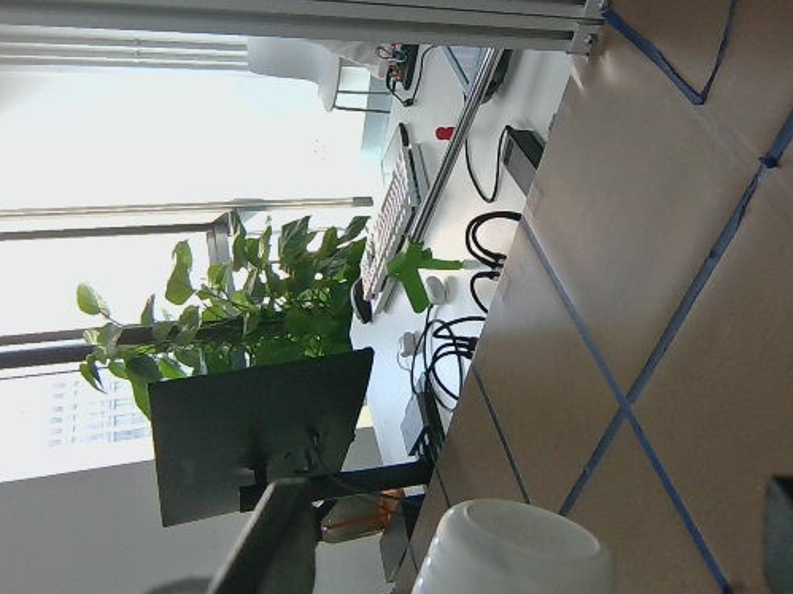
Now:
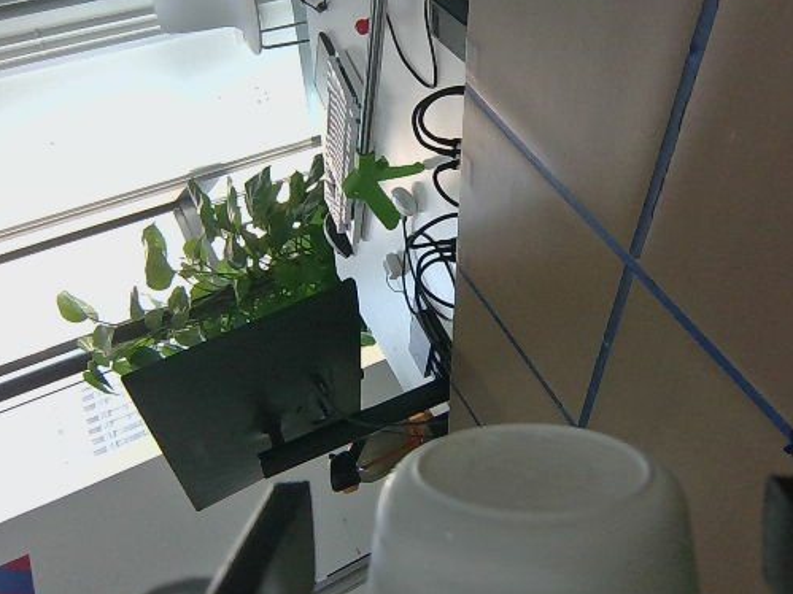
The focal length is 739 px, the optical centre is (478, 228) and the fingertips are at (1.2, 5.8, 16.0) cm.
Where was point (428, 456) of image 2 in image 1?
[471, 506]
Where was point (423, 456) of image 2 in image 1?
[469, 506]
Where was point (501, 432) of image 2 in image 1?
[514, 505]
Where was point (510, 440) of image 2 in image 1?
[520, 512]
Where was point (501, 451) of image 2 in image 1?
[514, 516]
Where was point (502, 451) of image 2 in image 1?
[515, 517]
